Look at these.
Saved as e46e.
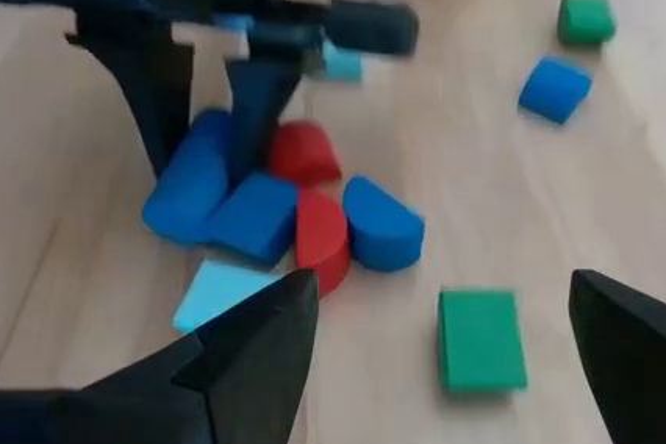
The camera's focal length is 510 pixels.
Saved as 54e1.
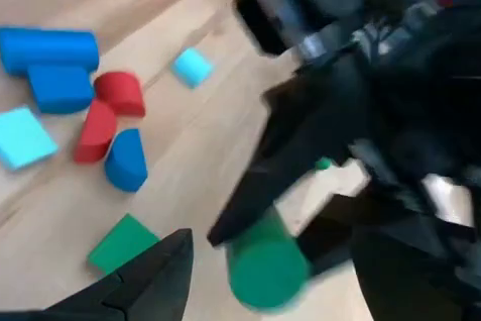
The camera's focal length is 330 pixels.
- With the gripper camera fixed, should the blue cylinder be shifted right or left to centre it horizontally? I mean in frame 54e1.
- right
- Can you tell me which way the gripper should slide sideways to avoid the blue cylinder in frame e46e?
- left
